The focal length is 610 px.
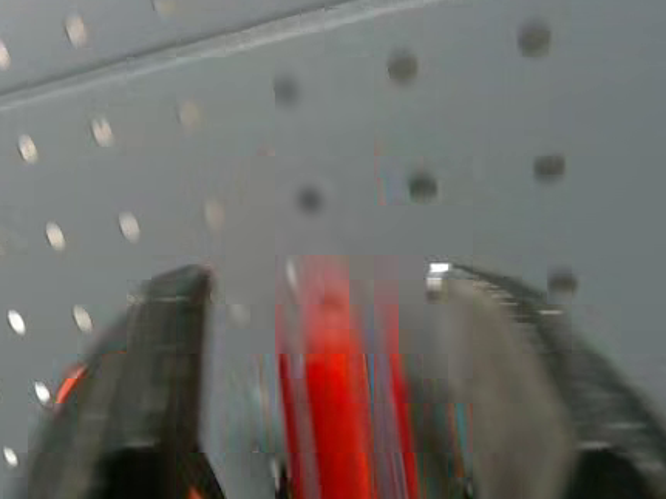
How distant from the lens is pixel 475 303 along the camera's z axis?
9.5 cm

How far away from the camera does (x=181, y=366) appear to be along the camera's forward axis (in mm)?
72

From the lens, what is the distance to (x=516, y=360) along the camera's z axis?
8.1cm

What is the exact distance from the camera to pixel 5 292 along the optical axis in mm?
175

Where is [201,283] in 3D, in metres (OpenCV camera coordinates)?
(-0.021, 0.005, 0.094)

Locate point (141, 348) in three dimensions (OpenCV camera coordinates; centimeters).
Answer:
(-2.4, 1.2, 7.4)

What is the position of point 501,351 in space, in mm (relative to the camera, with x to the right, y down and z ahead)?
(23, 14, 85)

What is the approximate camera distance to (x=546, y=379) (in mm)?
75

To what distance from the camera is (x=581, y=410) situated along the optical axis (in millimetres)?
71

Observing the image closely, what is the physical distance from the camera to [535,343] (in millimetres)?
81

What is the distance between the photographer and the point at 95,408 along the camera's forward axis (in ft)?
0.219

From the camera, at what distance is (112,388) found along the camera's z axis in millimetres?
68
